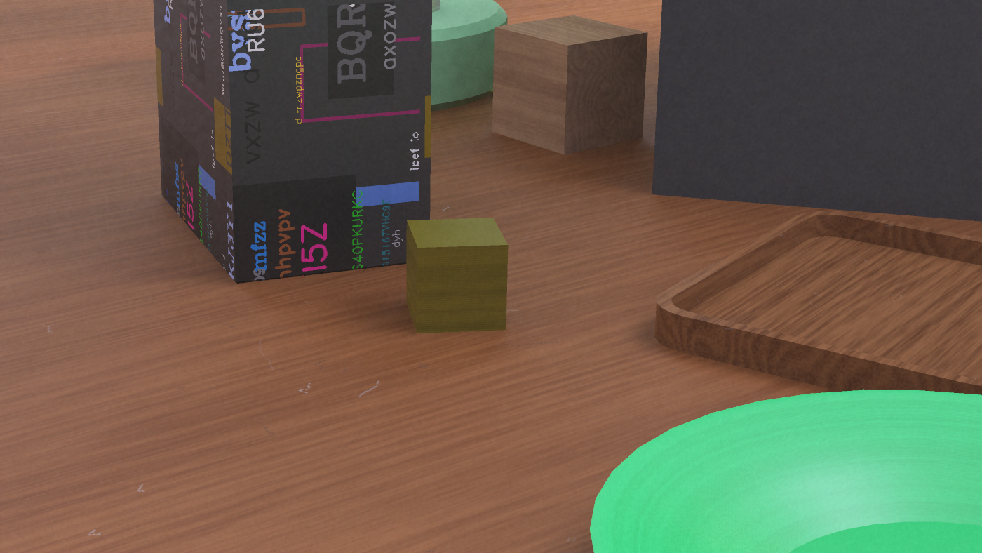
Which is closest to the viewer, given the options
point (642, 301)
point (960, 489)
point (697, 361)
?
point (960, 489)

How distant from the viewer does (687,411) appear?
45.5 centimetres

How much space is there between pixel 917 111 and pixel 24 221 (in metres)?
0.31

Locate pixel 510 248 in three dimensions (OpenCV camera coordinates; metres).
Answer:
(0.007, -0.009, 0.579)

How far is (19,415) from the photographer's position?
444mm

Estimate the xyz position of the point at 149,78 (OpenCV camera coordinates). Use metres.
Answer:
(-0.155, -0.090, 0.800)

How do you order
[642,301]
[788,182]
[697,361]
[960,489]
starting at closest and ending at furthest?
[960,489] → [697,361] → [642,301] → [788,182]

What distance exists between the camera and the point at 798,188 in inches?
24.75

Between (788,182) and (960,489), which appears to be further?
(788,182)

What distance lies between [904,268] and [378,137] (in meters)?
0.17

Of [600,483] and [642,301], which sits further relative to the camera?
[642,301]

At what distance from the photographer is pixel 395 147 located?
0.55m

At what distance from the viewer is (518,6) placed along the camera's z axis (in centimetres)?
98.4

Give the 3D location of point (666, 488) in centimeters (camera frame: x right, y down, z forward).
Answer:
(3.7, 4.5, 37.4)

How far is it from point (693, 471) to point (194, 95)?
247 mm

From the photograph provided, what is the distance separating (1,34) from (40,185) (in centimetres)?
27.6

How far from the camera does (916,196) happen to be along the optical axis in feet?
2.04

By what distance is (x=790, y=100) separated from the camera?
619mm

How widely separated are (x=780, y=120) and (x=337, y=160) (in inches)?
6.75

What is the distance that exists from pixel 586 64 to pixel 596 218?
96 millimetres

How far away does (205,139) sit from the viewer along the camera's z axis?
0.55m

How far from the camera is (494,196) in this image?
2.081 feet
